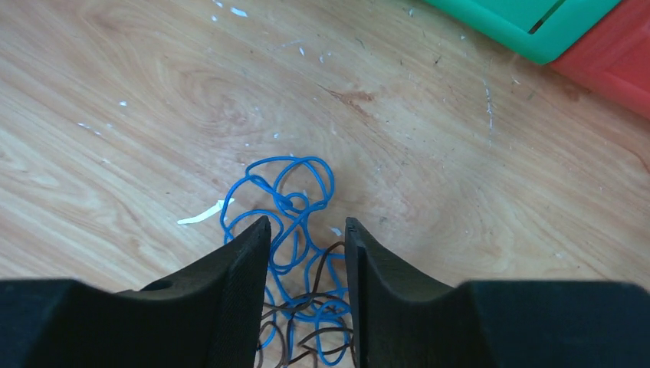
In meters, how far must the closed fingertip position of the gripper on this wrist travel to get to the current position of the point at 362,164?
0.047

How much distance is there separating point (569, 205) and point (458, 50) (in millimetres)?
101

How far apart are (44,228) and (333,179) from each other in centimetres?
16.5

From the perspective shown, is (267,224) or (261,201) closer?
(267,224)

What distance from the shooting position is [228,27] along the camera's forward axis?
0.559 ft

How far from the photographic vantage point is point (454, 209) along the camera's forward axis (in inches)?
6.92

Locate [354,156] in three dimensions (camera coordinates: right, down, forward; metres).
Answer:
(0.017, -0.013, 0.175)

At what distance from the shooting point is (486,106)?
17.0 centimetres

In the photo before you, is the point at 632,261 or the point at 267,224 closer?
the point at 267,224

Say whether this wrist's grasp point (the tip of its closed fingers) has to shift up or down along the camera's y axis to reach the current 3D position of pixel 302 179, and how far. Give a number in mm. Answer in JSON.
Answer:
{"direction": "up", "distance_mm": 21}

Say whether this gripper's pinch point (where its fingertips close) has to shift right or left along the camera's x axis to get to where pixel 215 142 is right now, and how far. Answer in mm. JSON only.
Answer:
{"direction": "left", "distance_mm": 51}

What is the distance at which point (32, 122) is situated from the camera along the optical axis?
0.178m

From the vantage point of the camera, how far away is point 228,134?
17.6 cm

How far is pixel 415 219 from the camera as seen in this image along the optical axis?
17.7 centimetres

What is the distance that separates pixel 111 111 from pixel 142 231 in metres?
0.067

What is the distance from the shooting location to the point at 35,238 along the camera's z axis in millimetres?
184

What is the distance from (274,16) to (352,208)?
0.108 m

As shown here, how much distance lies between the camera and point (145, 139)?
0.177m

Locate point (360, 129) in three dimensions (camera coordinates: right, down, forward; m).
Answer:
(0.020, -0.028, 0.173)

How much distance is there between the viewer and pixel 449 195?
0.575 feet

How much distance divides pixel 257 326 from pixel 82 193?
0.446 feet

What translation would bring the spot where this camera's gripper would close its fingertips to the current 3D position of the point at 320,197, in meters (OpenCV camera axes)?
(0.005, -0.011, 0.028)

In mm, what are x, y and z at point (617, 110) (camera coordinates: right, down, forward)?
(153, -37, 169)

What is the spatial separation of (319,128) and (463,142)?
76mm
